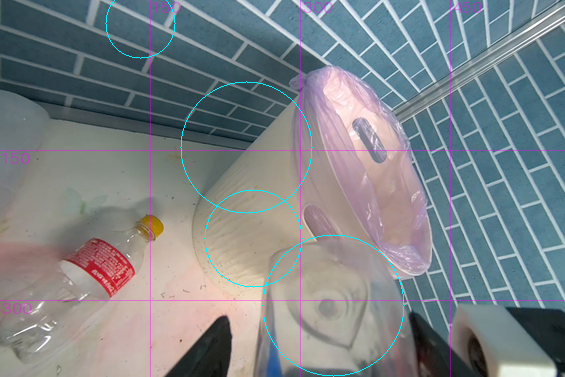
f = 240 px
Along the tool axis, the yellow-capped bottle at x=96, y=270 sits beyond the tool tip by 12.3 cm.
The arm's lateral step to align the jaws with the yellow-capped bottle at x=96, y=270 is 23.1 cm to the left.
